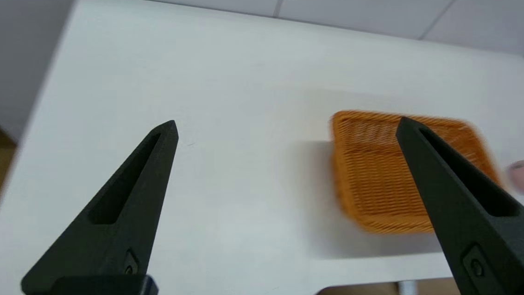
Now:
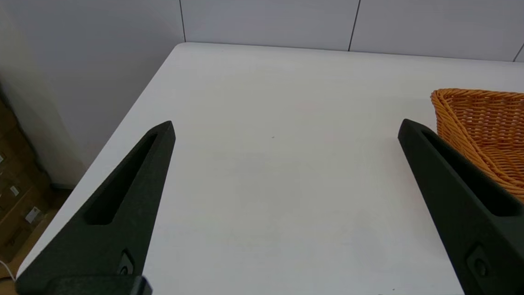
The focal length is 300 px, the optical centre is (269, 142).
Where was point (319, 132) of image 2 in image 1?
[234, 134]
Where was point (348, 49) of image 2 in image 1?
[274, 15]
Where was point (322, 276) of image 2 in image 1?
[223, 280]
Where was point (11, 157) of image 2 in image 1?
out of view
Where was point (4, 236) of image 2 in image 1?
out of view
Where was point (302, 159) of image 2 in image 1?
[215, 168]
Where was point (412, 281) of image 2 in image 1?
[287, 276]
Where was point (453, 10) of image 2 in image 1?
out of view
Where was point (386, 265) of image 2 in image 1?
[271, 265]
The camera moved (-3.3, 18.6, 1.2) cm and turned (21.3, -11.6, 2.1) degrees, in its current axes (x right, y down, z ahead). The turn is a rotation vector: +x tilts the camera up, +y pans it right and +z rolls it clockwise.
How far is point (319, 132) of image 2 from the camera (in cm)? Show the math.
In image 1: (234, 134)
Lens distortion: small
Corrected for the turn = (234, 134) rotated by (-21.3, 11.6, -2.1) degrees = (297, 250)
Parallax in y = 250 - 132 = 118 px
Pixels from centre = 250 - 142 = 108 px
Depth = (focal length * move down - pixels from centre * move ahead) / parallax = (300 * 18.6 - 108 * 1.2) / 118 = (5580 - 129.6) / 118 = 5450.4 / 118 = 46.2 cm
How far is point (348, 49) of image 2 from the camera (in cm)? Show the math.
In image 1: (274, 15)
Lens distortion: small
Corrected for the turn = (274, 15) rotated by (-21.3, 11.6, -2.1) degrees = (331, 131)
Parallax in y = 131 - 49 = 82 px
Pixels from centre = 131 - 142 = -11 px
Depth = (focal length * move down - pixels from centre * move ahead) / parallax = (300 * 18.6 - (-11) * 1.2) / 82 = (5580 - (-13.2)) / 82 = 5593.2 / 82 = 68.2 cm
